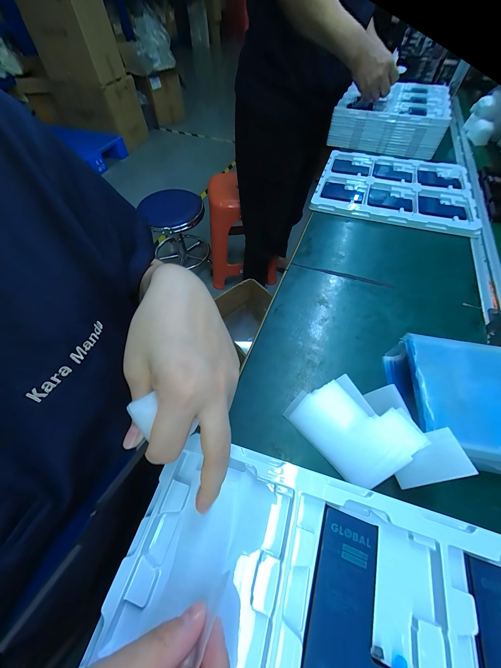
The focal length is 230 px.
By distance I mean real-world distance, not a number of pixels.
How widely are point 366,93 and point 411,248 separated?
0.567 m

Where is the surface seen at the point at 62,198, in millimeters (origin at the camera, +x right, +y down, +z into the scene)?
(-132, -95, 165)

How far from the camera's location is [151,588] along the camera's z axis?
0.163 m

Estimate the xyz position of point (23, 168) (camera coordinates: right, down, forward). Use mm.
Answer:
(-141, -103, 146)

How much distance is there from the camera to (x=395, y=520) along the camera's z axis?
6.81 inches

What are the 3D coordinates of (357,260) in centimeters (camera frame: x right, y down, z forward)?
(18.6, -12.8, 41.0)

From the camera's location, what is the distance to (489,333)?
1.070 feet

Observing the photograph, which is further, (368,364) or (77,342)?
(368,364)

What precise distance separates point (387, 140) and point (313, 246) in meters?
0.450

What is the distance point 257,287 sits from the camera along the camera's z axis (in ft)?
2.931

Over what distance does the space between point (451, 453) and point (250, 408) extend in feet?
0.635

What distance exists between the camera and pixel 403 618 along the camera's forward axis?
15.2cm

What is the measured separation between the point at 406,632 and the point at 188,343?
0.230 metres

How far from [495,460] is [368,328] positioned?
0.182 m

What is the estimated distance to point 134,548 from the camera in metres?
0.169

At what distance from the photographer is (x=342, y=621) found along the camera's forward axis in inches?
5.95

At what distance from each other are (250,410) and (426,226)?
1.588 ft

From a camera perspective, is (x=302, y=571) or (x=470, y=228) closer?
(x=302, y=571)

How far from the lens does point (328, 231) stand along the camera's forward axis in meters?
0.468

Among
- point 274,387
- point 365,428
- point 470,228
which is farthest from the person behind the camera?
point 470,228

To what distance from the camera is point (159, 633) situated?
0.420ft

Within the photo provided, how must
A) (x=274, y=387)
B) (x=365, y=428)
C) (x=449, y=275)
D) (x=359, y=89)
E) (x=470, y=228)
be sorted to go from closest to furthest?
(x=365, y=428) < (x=274, y=387) < (x=449, y=275) < (x=470, y=228) < (x=359, y=89)

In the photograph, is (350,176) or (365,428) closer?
(365,428)
